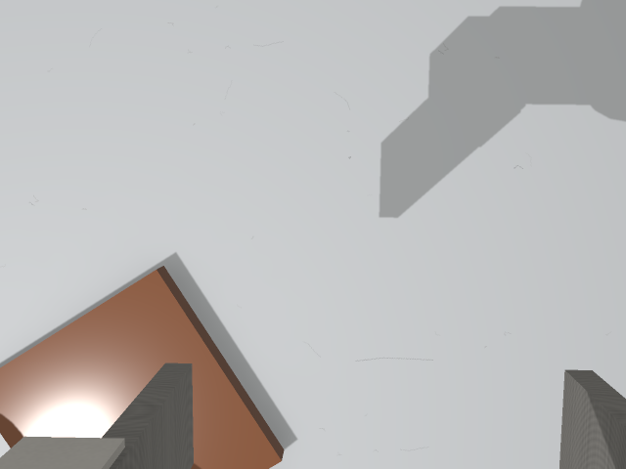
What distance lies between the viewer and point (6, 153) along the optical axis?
0.231 metres

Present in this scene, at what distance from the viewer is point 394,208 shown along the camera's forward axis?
0.226m

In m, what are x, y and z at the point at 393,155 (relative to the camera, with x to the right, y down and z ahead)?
(0.028, -0.027, 0.224)

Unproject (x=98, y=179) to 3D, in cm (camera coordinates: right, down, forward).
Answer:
(-7.6, -2.0, 23.0)

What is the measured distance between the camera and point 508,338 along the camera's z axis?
0.229 metres

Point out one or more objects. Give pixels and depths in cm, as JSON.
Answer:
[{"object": "tile", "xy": [114, 370], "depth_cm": 22.8}]

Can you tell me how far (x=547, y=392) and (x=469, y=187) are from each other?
0.079 meters

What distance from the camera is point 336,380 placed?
0.233 meters

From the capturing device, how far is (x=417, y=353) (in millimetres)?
231

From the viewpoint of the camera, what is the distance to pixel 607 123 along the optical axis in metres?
0.219

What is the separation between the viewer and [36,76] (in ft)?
0.746

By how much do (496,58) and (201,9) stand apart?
0.103 m

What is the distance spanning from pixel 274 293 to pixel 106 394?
0.069 metres

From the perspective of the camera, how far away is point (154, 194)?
230mm

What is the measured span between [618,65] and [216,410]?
0.600 ft
